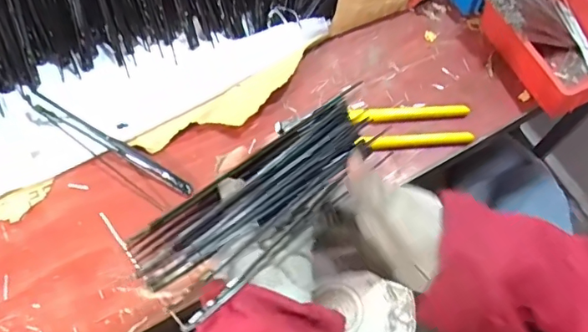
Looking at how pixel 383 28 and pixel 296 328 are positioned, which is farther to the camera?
pixel 383 28

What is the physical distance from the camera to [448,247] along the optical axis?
340 mm

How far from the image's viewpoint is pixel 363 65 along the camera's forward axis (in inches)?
21.99

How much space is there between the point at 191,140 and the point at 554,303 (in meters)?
0.362

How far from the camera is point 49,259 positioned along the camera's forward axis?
505mm

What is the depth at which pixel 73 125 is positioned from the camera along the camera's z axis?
53.5 centimetres

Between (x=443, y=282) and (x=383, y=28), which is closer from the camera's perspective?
(x=443, y=282)

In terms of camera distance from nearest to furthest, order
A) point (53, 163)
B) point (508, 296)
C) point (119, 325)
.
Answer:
point (508, 296), point (119, 325), point (53, 163)

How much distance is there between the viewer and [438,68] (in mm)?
557

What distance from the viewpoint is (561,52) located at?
53.3 centimetres

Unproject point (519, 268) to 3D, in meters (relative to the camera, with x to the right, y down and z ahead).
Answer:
(0.148, 0.067, 0.333)

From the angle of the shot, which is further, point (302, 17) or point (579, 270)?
point (302, 17)

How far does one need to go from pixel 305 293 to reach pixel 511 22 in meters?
0.332

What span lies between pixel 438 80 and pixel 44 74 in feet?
1.384

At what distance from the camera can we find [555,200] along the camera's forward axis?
61.4cm

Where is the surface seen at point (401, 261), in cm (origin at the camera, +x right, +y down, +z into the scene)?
(7.8, 6.9, 37.3)

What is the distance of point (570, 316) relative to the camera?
1.107 feet

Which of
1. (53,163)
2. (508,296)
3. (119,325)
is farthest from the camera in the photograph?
(53,163)

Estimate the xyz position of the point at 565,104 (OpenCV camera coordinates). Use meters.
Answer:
(0.264, -0.059, 0.490)

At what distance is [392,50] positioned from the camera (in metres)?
0.568

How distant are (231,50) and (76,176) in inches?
8.01

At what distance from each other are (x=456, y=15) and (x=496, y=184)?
0.236 m

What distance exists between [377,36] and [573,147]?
61.0 centimetres
